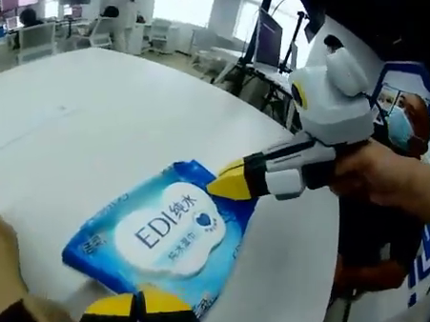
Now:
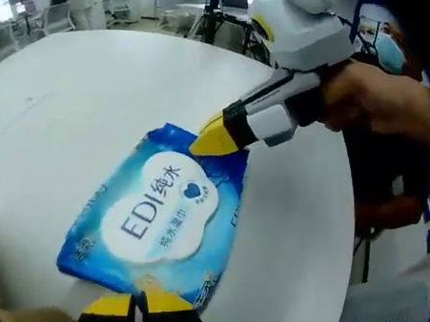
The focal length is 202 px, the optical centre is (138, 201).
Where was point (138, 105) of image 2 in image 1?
[164, 139]
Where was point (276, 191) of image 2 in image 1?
[273, 238]
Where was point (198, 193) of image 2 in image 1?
[208, 223]
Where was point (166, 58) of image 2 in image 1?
[194, 100]
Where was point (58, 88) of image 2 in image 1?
[92, 104]
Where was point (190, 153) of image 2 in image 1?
[206, 190]
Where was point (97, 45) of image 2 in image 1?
[133, 72]
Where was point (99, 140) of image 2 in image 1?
[125, 162]
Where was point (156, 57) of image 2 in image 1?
[186, 97]
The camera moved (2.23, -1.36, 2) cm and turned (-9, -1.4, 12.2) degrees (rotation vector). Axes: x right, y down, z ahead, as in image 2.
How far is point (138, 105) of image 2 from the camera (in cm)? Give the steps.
In image 1: (164, 139)
Lens distortion: too large to triangulate
Depth ≈ 27.3 cm
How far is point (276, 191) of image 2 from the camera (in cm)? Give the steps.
In image 1: (273, 238)
Lens distortion: too large to triangulate
Depth ≈ 19.5 cm
